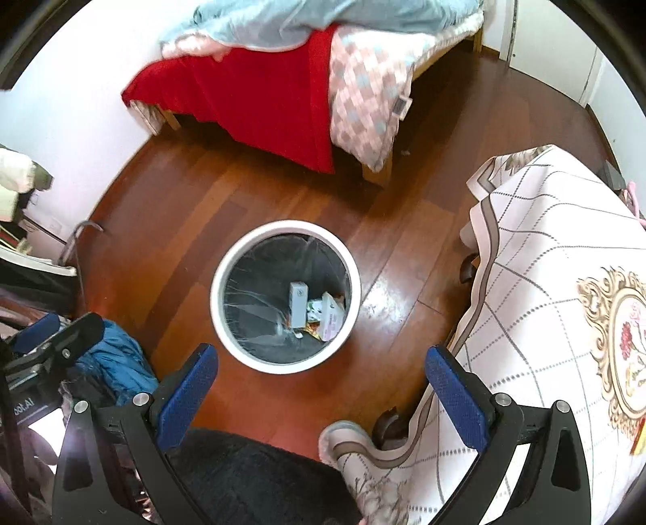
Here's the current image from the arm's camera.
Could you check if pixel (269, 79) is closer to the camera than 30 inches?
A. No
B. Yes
B
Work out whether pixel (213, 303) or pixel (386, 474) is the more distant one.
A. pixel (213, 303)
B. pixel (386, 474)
A
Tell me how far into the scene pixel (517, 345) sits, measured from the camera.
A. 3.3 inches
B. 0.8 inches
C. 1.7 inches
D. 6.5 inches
D
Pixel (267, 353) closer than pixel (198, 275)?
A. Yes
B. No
A
